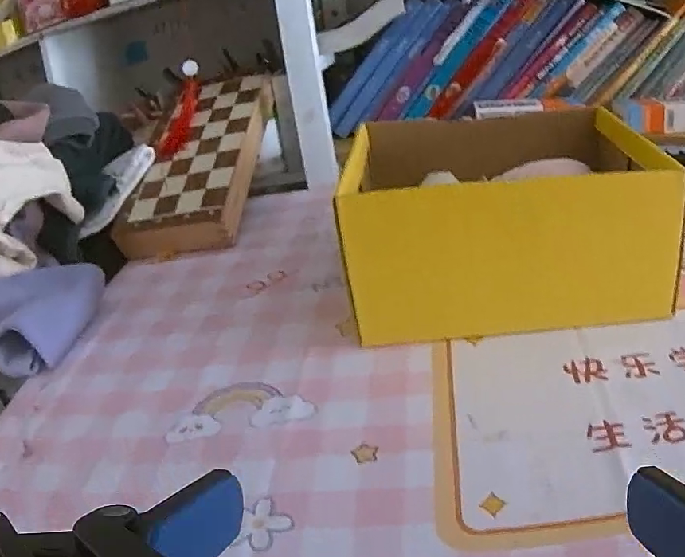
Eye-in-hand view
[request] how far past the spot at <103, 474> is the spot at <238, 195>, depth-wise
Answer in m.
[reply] 0.311
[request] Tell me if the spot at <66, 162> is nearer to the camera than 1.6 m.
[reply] yes
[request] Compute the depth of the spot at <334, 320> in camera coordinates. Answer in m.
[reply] 0.476
